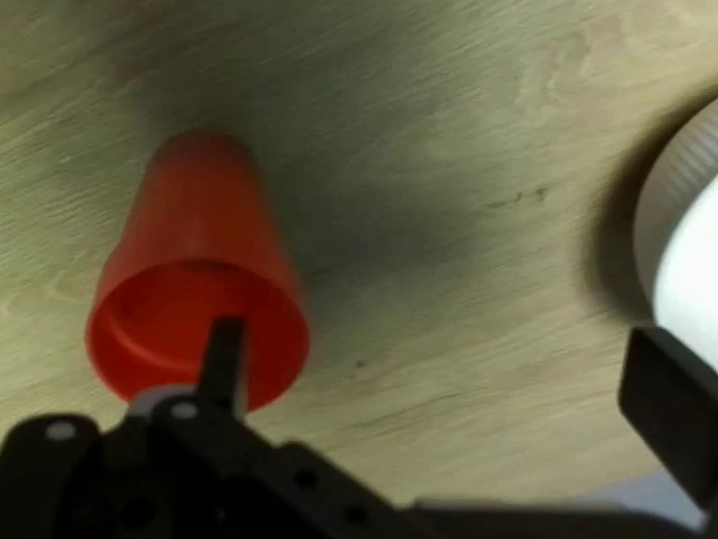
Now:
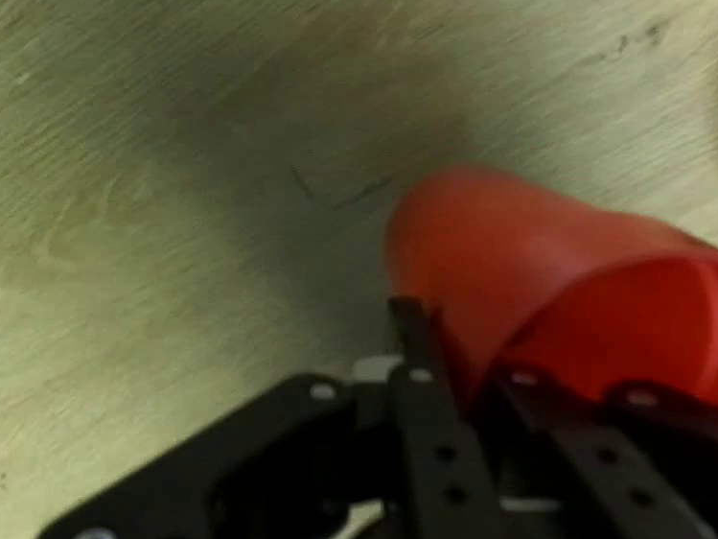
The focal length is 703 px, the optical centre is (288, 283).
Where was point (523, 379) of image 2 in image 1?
on the gripper
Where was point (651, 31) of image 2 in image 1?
[538, 191]
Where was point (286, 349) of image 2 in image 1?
hidden
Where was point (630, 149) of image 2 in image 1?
[513, 266]
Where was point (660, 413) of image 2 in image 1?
on the gripper
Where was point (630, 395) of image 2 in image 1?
on the gripper
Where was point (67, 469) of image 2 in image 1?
hidden
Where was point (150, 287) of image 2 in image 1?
hidden
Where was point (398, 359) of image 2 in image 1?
on the gripper
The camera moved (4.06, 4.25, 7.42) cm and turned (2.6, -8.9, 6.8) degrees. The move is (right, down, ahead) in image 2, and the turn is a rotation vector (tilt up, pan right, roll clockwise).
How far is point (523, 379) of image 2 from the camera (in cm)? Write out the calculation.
In image 1: it moves with the camera, so can't triangulate
Depth ~ 12.8 cm
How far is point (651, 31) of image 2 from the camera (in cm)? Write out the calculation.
In image 1: (538, 191)
Lens distortion: small
Corrected for the turn = (538, 191) rotated by (-2.6, 8.9, -6.8) degrees = (655, 180)
Disparity in y = 180 - 31 = 149 px
Pixels from centre = 180 - 283 = -103 px
Depth = (focal length * move down - pixels from centre * move ahead) / disparity = (703 * 4.25 - (-103) * 7.42) / 149 = (2987.75 - (-764.26)) / 149 = 3752.01 / 149 = 25.2 cm
